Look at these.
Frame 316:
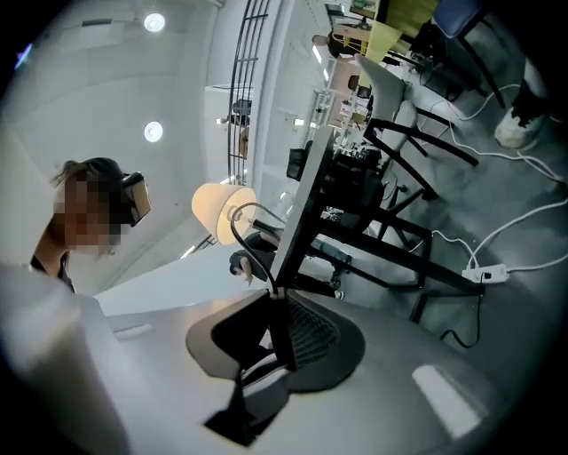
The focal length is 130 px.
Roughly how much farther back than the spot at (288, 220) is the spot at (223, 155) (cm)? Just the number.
380
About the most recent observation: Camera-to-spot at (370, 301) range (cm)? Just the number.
84
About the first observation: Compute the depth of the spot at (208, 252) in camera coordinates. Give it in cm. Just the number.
218
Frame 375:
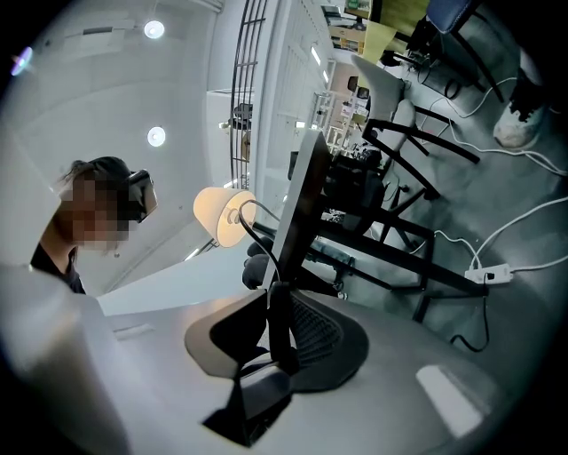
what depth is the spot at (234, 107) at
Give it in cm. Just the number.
271
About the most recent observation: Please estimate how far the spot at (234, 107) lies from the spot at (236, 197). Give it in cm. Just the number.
390
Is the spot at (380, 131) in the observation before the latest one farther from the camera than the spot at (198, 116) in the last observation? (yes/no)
no
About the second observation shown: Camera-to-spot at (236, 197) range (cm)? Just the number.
42
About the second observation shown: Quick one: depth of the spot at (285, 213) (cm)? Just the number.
18
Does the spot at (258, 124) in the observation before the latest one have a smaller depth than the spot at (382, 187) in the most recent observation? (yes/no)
no
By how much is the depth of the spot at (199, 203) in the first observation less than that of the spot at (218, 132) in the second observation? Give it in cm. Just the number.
314
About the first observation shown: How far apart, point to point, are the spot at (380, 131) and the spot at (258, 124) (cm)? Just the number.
244
